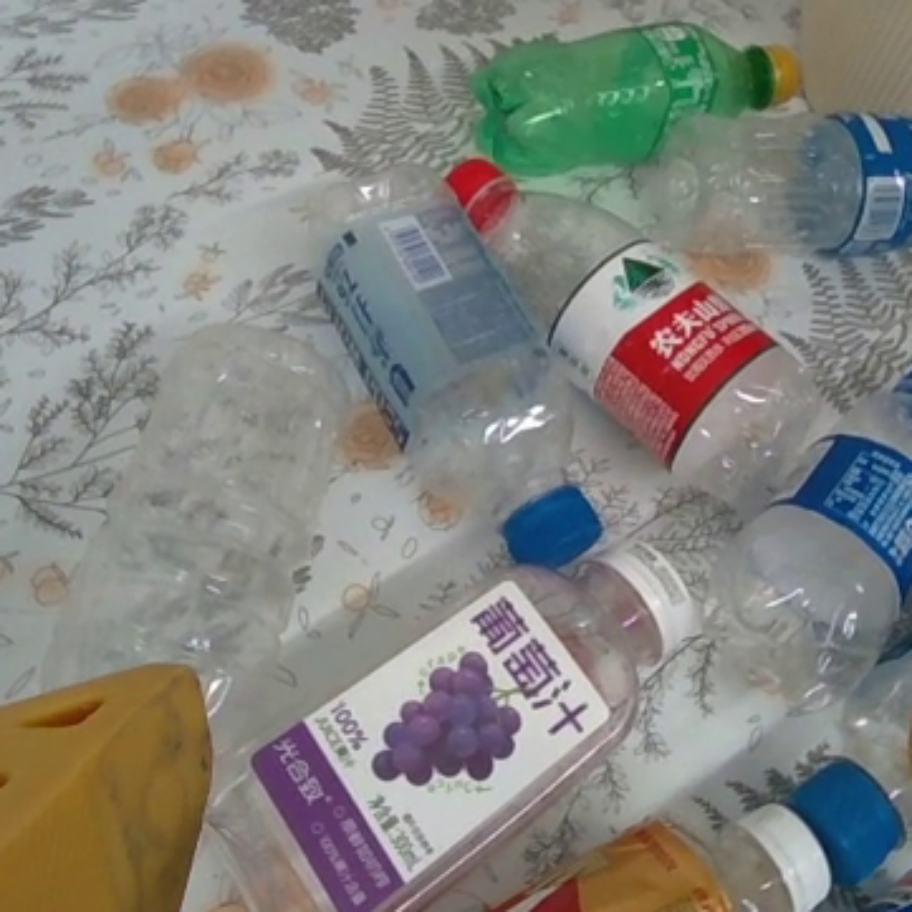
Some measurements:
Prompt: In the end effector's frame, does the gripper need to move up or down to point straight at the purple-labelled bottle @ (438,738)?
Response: down

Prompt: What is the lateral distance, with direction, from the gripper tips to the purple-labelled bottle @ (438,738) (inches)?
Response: left 1.3

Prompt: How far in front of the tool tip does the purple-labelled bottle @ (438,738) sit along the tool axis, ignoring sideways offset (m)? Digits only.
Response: 0.139

